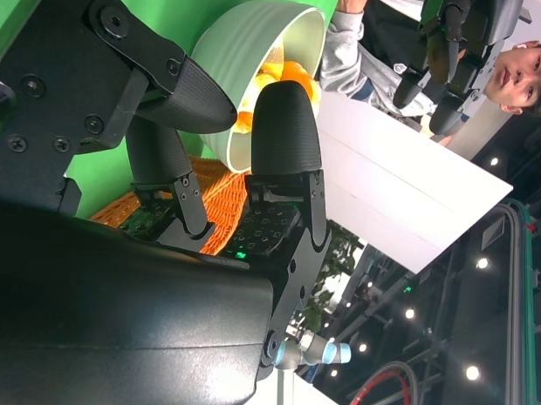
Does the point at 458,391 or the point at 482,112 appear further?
the point at 482,112

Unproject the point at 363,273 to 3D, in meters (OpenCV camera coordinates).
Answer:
(1.612, 1.242, 5.851)

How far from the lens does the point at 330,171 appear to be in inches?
106.09

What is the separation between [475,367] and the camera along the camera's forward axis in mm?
3303

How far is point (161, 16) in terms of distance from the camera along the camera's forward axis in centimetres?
28.7

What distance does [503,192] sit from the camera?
219.7 cm

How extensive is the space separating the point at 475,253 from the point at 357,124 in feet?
10.514

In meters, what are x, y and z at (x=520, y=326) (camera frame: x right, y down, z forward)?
(2.268, 1.125, 2.997)

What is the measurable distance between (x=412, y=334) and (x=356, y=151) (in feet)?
10.505

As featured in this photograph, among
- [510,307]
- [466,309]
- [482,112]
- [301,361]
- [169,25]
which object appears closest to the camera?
[169,25]

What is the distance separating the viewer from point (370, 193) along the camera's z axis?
2.646 m

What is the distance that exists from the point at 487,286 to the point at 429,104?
3.834 m

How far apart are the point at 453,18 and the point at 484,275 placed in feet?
15.214

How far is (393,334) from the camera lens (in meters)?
4.829

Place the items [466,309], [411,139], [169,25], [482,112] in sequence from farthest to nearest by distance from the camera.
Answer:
[482,112], [466,309], [411,139], [169,25]

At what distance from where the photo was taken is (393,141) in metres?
2.356

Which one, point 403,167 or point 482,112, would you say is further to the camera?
point 482,112

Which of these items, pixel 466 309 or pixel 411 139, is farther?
pixel 466 309

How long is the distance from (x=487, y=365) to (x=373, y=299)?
258.7 cm

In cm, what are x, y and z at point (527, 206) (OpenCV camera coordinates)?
(324.4, 5.5, 416.6)

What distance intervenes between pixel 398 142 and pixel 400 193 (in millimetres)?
412

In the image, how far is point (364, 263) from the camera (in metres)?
5.824

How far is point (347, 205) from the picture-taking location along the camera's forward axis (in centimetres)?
280.3
